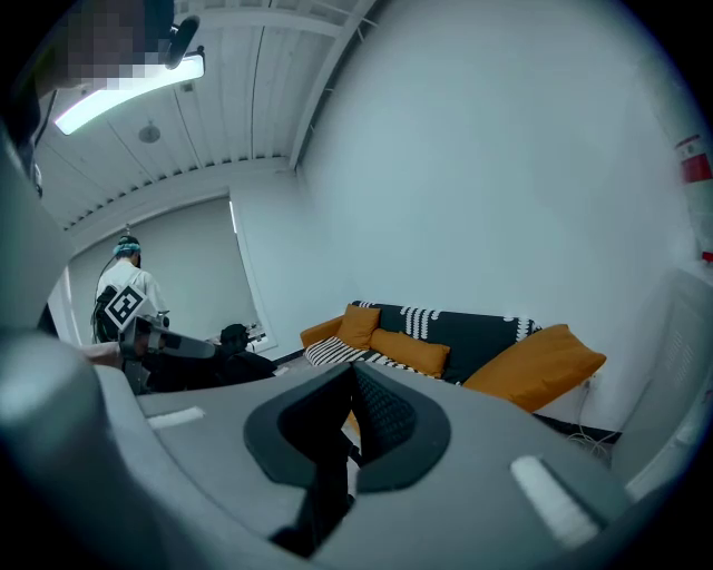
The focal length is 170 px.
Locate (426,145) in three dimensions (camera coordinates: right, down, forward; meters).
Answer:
(0.380, -0.714, 0.687)

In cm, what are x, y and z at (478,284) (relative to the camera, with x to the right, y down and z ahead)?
(59.5, 0.6, 68.9)

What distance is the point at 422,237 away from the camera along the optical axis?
0.899 metres

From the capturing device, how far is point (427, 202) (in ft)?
2.644

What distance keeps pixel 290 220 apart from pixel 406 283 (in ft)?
5.888

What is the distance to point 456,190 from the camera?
2.153 ft

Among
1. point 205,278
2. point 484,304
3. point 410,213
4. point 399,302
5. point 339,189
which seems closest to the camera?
point 484,304

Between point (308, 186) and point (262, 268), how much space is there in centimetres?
125.4

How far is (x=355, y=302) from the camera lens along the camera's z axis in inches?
68.41

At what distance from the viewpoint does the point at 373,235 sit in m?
1.249

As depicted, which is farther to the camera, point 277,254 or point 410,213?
point 277,254

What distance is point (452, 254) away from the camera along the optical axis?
2.524 ft

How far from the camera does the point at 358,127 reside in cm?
102.5

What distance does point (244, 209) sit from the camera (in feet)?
6.186

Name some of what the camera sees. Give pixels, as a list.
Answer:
- dark backpack [217, 365]

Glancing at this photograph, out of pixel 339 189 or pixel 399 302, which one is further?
pixel 339 189

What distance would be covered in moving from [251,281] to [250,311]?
18.00 inches

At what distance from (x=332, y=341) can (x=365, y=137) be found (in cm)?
174.7
